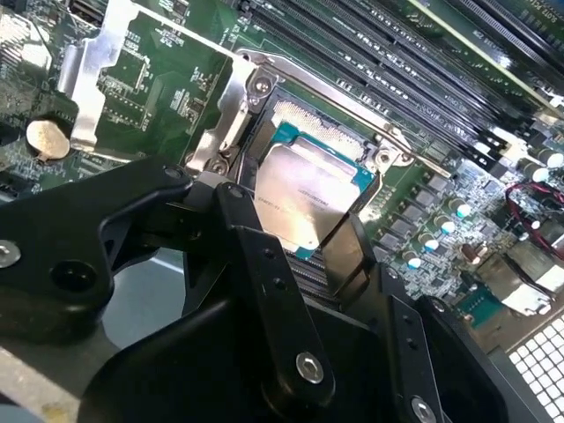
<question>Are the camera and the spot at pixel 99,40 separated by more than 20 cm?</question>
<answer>no</answer>
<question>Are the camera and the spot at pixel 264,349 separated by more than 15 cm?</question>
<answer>no</answer>
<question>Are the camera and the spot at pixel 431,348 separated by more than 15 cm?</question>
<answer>no</answer>
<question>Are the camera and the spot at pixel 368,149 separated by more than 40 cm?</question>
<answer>no</answer>
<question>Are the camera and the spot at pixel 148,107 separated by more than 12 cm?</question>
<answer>yes</answer>
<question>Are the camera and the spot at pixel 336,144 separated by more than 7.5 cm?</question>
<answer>yes</answer>
